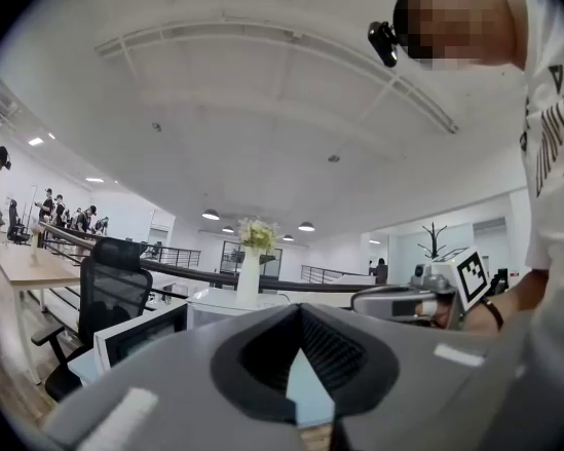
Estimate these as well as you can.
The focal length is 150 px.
Query: Estimate the real-world distance between pixel (261, 119) and pixel (397, 195).
Result: 300 cm.
Query: Please tell me whether pixel (261, 119) or pixel (240, 166) is farther from the camera.
Result: Pixel (240, 166).
Query: Estimate the extra distance from the camera to pixel (397, 195) compared with pixel (222, 285).
Result: 149 cm.
Query: What's the camera depth reading for pixel (188, 177)?
Result: 394 cm.
Query: From this vantage point, how far off is pixel (296, 96)?
Result: 195 cm.
